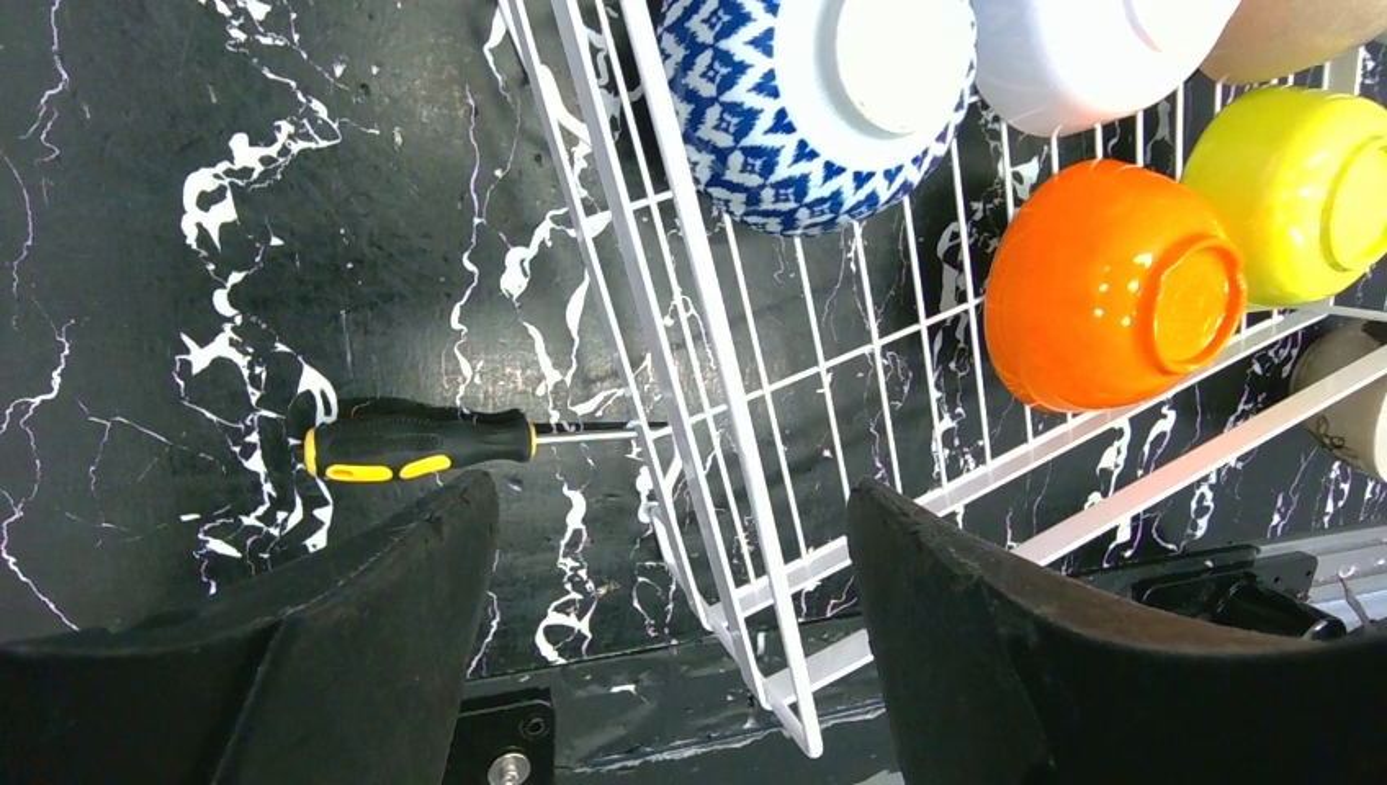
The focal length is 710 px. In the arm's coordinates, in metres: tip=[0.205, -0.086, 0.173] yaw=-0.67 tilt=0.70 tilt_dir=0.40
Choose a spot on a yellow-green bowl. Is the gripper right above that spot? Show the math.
Yellow-green bowl: pixel (1288, 159)
Going straight down, the gripper lands at: (528, 345)
Offset right in the picture: about 0.318 m
Offset up in the picture: about 0.076 m
Picture right, in the arm's axes = (cos(yaw), sin(yaw)) = (cos(-0.67), sin(-0.67)) = (0.784, -0.621)
Picture up, in the arm's axes = (-sin(yaw), cos(yaw)) = (0.621, 0.784)
Move = offset right * picture right + offset up * picture up = 0.318 * (0.784, -0.621) + 0.076 * (0.621, 0.784) = (0.297, -0.138) m
Target = tip + move = (0.205, -0.086) + (0.297, -0.138) = (0.502, -0.224) m
Length of the move = sqrt(0.297^2 + (-0.138)^2) = 0.327 m
Lined up (within 0.02 m)? 0.327 >= 0.02, so no
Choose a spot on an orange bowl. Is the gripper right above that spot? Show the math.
Orange bowl: pixel (1114, 306)
Going straight down, the gripper lands at: (528, 345)
Offset right in the picture: about 0.213 m
Offset up in the picture: about 0.018 m
Picture right, in the arm's axes = (cos(yaw), sin(yaw)) = (cos(-0.67), sin(-0.67)) = (0.784, -0.621)
Picture up, in the arm's axes = (-sin(yaw), cos(yaw)) = (0.621, 0.784)
Move = offset right * picture right + offset up * picture up = 0.213 * (0.784, -0.621) + 0.018 * (0.621, 0.784) = (0.178, -0.118) m
Target = tip + move = (0.205, -0.086) + (0.178, -0.118) = (0.383, -0.204) m
Length of the move = sqrt(0.178^2 + (-0.118)^2) = 0.214 m
Lined up (within 0.02 m)? 0.214 >= 0.02, so no
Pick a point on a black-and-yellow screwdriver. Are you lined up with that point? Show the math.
Black-and-yellow screwdriver: pixel (373, 448)
Going straight down, the gripper lands at: (528, 345)
Offset right in the picture: about -0.063 m
Offset up in the picture: about -0.030 m
Picture right, in the arm's axes = (cos(yaw), sin(yaw)) = (cos(-0.67), sin(-0.67)) = (0.784, -0.621)
Picture up, in the arm's axes = (-sin(yaw), cos(yaw)) = (0.621, 0.784)
Move = offset right * picture right + offset up * picture up = -0.063 * (0.784, -0.621) + (-0.030) * (0.621, 0.784) = (-0.068, 0.016) m
Target = tip + move = (0.205, -0.086) + (-0.068, 0.016) = (0.137, -0.070) m
Length of the move = sqrt((-0.068)^2 + 0.016^2) = 0.070 m
Lined up (within 0.02 m)? 0.070 >= 0.02, so no
